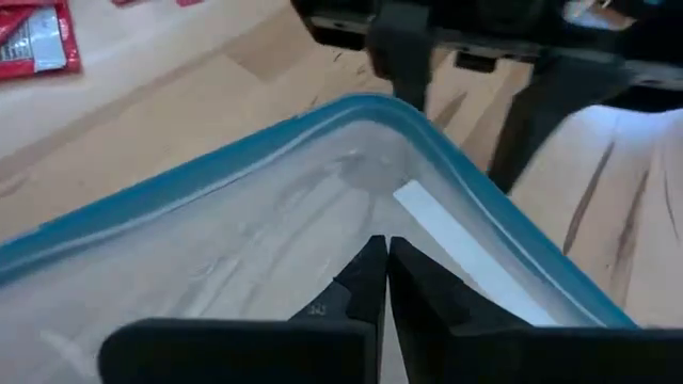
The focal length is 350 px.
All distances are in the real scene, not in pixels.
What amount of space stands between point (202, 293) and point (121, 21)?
16.5 centimetres

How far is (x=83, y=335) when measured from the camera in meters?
0.133

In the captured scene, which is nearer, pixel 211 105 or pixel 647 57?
pixel 647 57

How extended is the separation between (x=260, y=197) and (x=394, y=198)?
6.7 cm

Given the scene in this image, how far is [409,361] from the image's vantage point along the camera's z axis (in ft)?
0.248

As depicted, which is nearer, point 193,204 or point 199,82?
point 193,204

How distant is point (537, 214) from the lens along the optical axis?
17.8 centimetres

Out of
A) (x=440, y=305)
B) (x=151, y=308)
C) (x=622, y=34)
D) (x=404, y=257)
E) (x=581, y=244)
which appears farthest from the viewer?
(x=581, y=244)

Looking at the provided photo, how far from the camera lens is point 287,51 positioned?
204 millimetres

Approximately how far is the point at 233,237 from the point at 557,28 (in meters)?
0.150

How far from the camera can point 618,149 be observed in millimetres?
208

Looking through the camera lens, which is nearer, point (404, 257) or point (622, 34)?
point (404, 257)

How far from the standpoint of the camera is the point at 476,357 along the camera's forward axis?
0.042m

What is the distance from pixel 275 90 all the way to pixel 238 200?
0.217ft

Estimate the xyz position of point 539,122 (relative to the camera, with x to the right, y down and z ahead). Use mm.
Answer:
(72, -27, 126)

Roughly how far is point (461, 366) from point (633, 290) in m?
0.176

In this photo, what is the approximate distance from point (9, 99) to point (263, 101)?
0.399ft

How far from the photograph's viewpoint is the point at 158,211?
0.515 feet

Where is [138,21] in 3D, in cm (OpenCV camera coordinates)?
(-12.0, -10.1, 19.8)

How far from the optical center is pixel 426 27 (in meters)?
0.129

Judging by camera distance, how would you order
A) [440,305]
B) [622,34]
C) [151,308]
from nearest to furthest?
[440,305] < [622,34] < [151,308]

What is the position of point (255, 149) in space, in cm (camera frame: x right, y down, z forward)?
(-4.4, -2.2, 17.3)

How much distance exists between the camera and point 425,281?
0.242ft
